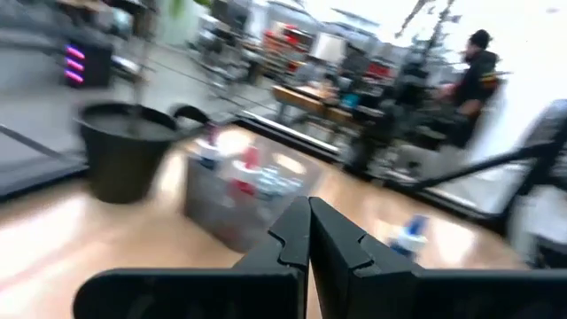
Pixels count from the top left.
required lateral move for the small bottle at pixel (410, 240): right
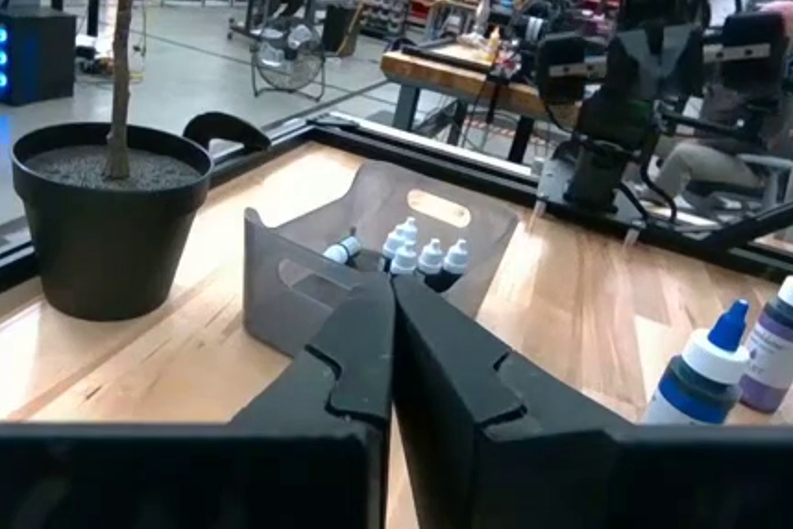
required lateral move for the purple-capped bottle at pixel (788, 328): right
